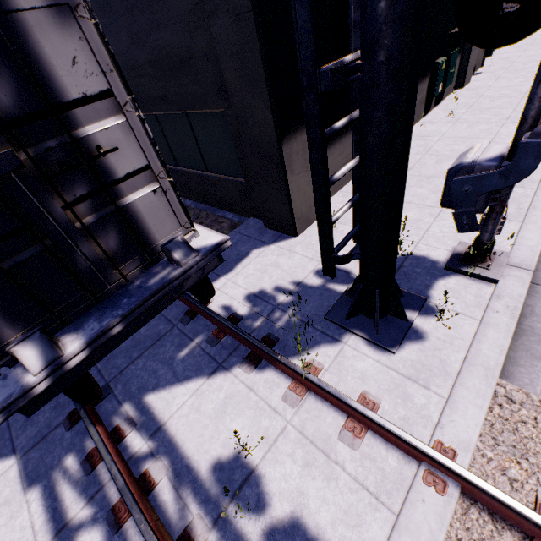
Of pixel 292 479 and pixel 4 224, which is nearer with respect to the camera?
pixel 4 224

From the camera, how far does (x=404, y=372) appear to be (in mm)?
3270

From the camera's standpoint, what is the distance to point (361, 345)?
3646mm

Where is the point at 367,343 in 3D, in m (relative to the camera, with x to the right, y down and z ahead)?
(1.30, 0.99, 3.65)

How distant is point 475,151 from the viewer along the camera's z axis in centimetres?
339

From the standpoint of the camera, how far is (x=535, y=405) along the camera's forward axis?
288cm

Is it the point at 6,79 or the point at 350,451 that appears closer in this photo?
the point at 6,79

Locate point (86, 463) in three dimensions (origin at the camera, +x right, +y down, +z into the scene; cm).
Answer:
(-221, 232, 325)

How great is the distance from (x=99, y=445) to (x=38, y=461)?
1.00 meters

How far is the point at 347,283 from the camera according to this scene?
4.51 m

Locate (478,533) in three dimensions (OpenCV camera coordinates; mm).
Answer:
(1726, 2181, 2240)

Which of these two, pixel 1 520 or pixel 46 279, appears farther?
pixel 1 520

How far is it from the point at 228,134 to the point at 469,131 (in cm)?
706

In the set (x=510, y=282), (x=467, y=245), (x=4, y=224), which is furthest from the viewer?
(x=467, y=245)

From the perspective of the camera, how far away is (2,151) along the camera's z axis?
2145 millimetres

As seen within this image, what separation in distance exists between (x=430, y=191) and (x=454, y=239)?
177cm

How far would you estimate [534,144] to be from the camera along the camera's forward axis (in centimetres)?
273

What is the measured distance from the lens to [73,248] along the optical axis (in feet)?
9.02

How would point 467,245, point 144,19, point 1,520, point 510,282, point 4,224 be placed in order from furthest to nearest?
point 144,19
point 467,245
point 510,282
point 1,520
point 4,224

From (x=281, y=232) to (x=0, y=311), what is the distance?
461cm

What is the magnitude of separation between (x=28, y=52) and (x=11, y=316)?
2253mm

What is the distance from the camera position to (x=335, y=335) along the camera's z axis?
12.6 ft

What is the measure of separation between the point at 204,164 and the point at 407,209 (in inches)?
196
